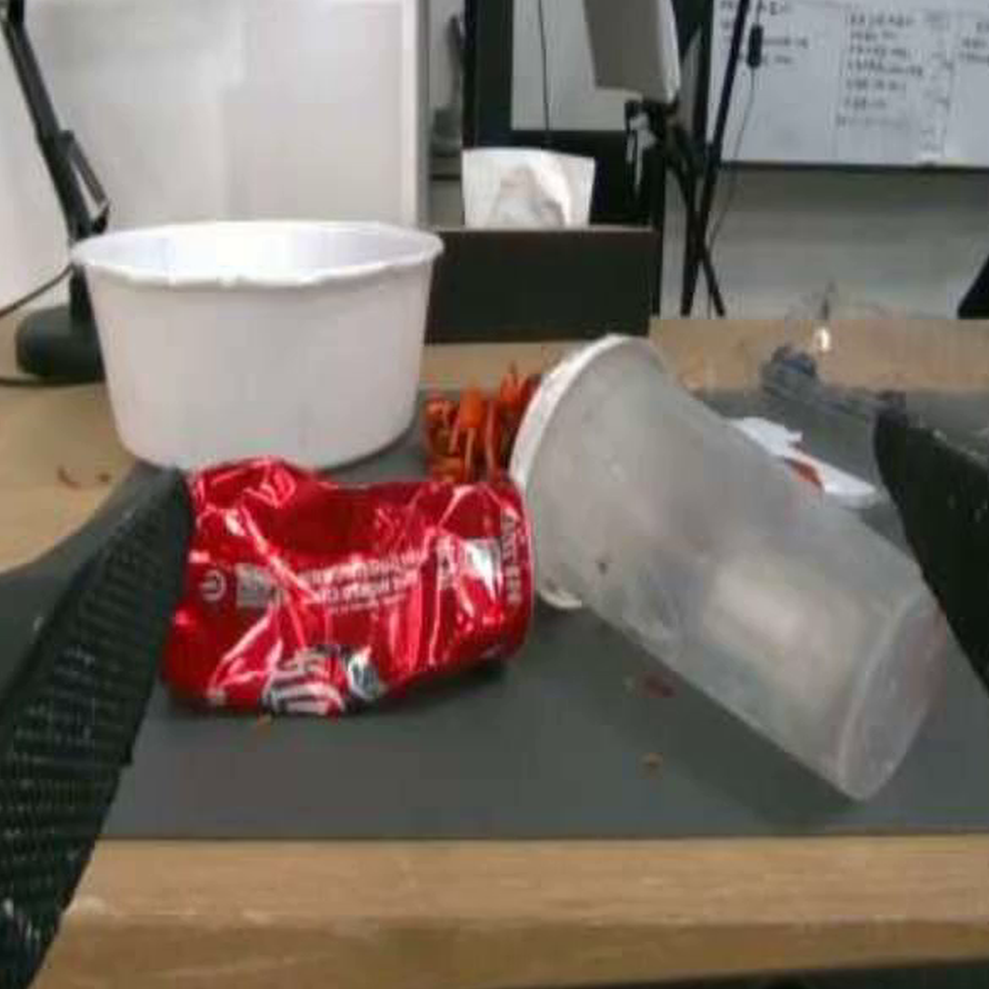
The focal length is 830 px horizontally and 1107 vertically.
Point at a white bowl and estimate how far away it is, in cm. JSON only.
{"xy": [254, 338], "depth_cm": 42.5}
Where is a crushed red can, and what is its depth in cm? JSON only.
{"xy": [333, 595], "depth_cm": 28.8}
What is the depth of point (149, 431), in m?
0.455
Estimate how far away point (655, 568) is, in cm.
27.4
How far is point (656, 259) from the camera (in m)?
0.752
